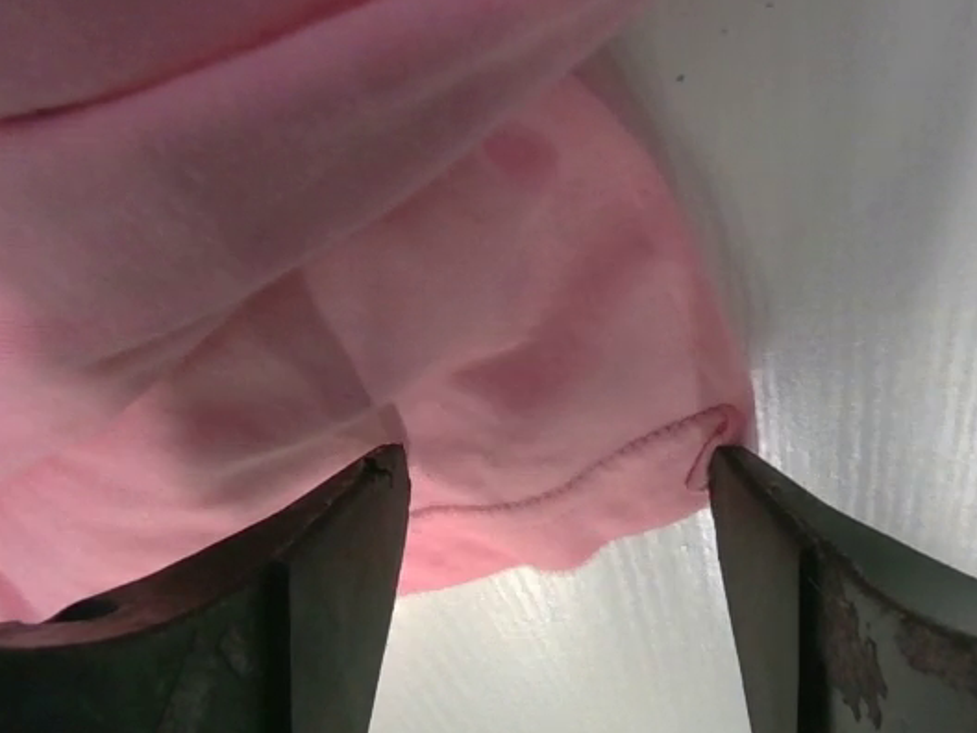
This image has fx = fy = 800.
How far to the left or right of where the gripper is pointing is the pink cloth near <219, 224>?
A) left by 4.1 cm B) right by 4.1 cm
A)
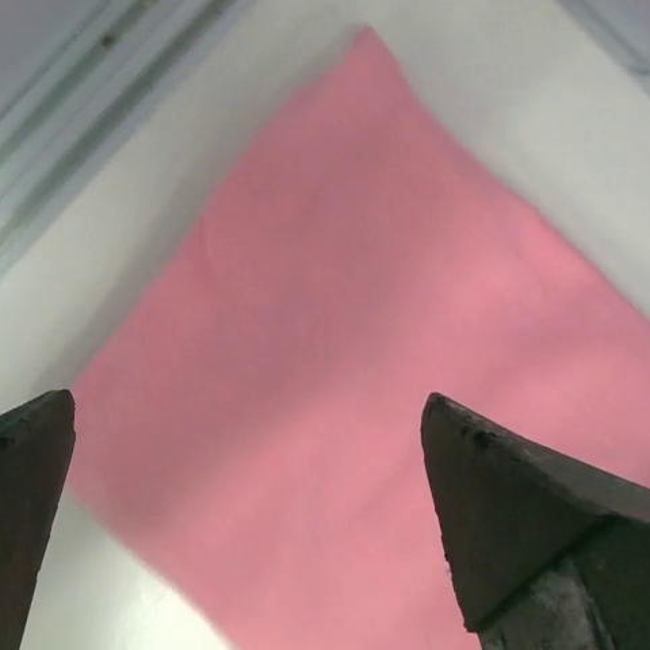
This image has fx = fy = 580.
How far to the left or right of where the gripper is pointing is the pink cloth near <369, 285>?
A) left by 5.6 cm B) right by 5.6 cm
B)
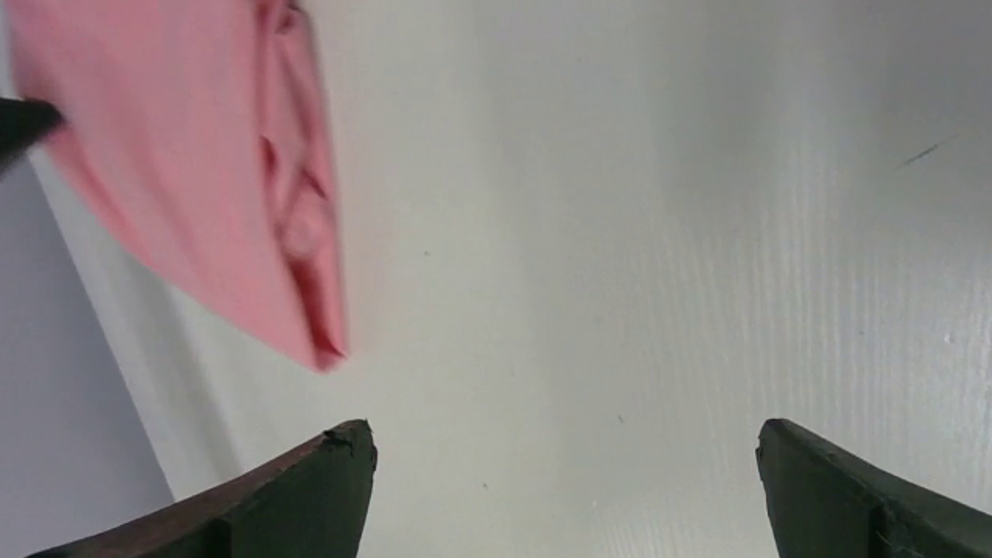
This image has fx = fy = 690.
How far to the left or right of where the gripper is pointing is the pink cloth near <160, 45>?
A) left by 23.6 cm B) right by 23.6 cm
A)
